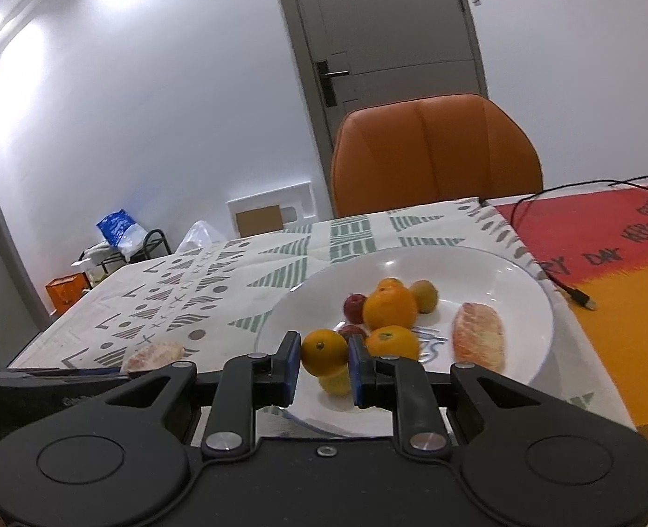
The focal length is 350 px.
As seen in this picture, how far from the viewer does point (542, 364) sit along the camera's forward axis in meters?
0.15

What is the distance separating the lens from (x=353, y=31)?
137.0 centimetres

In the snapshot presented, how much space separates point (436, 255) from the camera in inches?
11.75

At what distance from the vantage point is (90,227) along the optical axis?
1.93 metres

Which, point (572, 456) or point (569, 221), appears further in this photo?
point (569, 221)

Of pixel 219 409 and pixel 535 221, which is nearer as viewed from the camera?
pixel 219 409

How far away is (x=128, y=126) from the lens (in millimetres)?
1639

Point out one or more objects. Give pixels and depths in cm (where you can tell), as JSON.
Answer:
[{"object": "small orange", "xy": [324, 351], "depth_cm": 13.1}, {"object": "white plate", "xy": [522, 294], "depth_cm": 22.2}, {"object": "black cable", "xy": [572, 292]}]

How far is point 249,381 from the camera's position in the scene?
80mm

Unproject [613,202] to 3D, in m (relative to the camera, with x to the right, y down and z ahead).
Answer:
(0.429, -0.088, 0.378)

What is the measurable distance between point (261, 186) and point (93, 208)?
46.46 inches

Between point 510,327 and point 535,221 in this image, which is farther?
point 535,221

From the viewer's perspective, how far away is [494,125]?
0.67 metres

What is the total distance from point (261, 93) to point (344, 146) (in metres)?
1.07

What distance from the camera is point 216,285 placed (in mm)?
424

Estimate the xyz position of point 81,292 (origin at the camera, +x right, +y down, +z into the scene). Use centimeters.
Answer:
(-170.3, 21.4, 200.9)

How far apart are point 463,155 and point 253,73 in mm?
1225

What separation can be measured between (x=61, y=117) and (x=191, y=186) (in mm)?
1102
